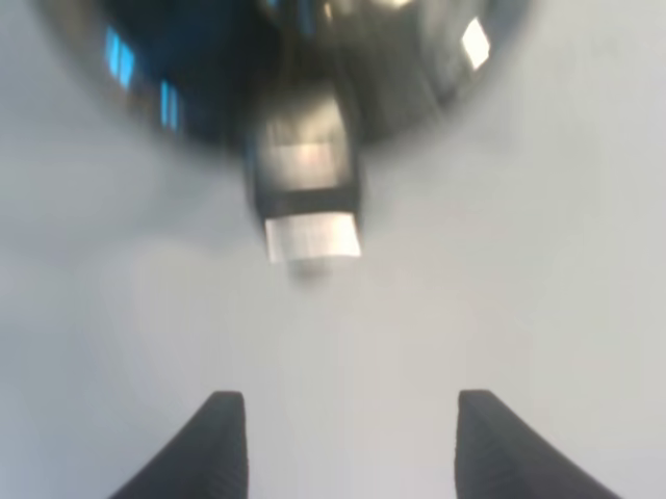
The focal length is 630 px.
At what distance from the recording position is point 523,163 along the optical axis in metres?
0.214

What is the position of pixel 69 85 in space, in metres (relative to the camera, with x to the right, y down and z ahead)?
(-0.082, -0.051, 0.194)

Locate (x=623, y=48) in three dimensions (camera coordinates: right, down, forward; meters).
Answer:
(0.091, -0.065, 0.203)

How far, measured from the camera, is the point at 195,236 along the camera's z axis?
213 mm

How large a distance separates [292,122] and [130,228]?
0.220ft

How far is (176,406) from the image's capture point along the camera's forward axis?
238 millimetres

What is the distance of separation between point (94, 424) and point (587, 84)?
0.695ft

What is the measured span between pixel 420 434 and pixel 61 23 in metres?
0.190

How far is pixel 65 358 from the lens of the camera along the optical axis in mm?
228

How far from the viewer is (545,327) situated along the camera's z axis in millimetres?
237

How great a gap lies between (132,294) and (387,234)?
91 mm

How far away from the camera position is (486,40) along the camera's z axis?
0.656 feet

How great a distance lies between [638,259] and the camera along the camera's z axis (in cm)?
22.8

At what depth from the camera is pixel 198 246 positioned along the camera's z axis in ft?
0.704
